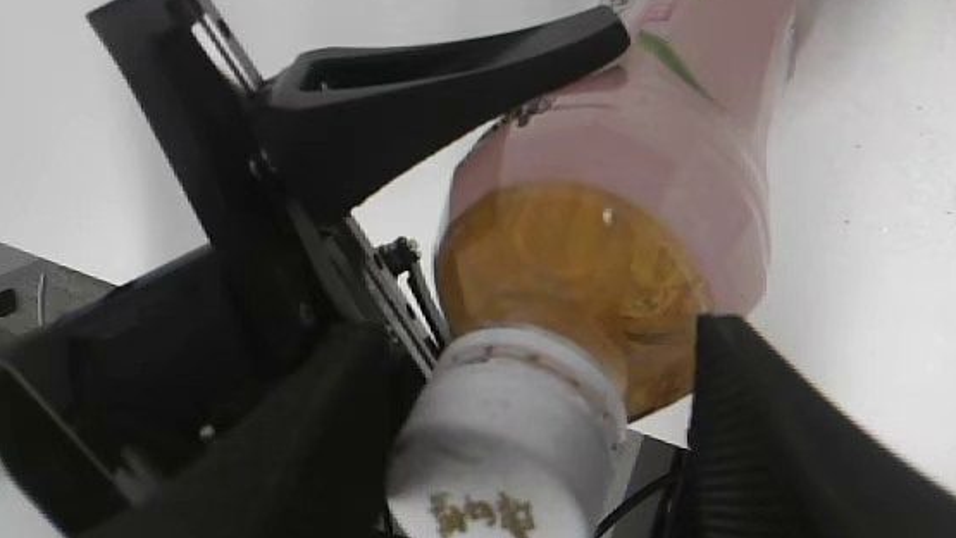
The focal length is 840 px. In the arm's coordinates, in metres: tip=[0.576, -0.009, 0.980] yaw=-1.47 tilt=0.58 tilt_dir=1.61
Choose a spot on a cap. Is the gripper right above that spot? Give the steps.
Cap: at (505, 452)
Going straight down, the gripper lands at: (543, 382)
Gap right in the image ≈ 0.004 m
Gap up in the image ≈ 0.001 m
Image right, in the arm's axes = (cos(yaw), sin(yaw)) = (cos(-1.47), sin(-1.47)) = (0.101, -0.995)
Image up, in the arm's axes = (-sin(yaw), cos(yaw)) = (0.995, 0.101)
Move = gap right · image right + gap up · image up = 0.004 · (0.101, -0.995) + 0.001 · (0.995, 0.101) = (0.001, -0.004) m
New position = tip + move = (0.576, -0.009) + (0.001, -0.004) = (0.577, -0.013) m
Distance to move = √(0.001² + (-0.004)²) = 0.004 m
Lined up (within 0.02 m)? 0.004 < 0.02, so yes
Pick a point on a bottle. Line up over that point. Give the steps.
Bottle: at (669, 168)
Going straight down, the gripper lands at: (543, 382)
Gap right in the image ≈ -0.001 m
Gap up in the image ≈ 0.019 m
Image right, in the arm's axes = (cos(yaw), sin(yaw)) = (cos(-1.47), sin(-1.47)) = (0.101, -0.995)
Image up, in the arm's axes = (-sin(yaw), cos(yaw)) = (0.995, 0.101)
Move = gap right · image right + gap up · image up = -0.001 · (0.101, -0.995) + 0.019 · (0.995, 0.101) = (0.019, 0.003) m
New position = tip + move = (0.576, -0.009) + (0.019, 0.003) = (0.595, -0.006) m
Distance to move = √(0.019² + 0.003²) = 0.019 m
Lined up to begin with (within 0.02 m)? 0.019 < 0.02, so yes
